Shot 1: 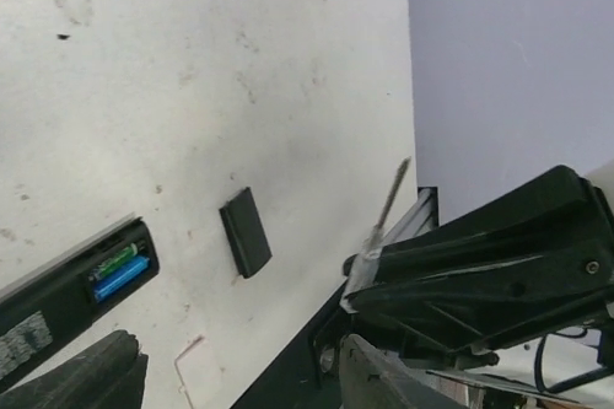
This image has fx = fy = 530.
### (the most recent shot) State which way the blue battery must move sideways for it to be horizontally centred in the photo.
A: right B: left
A

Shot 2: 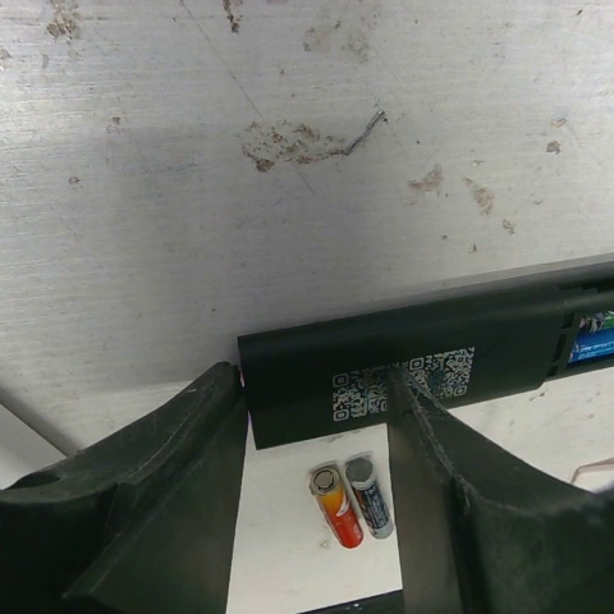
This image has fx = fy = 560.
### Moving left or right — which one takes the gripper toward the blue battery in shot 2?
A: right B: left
A

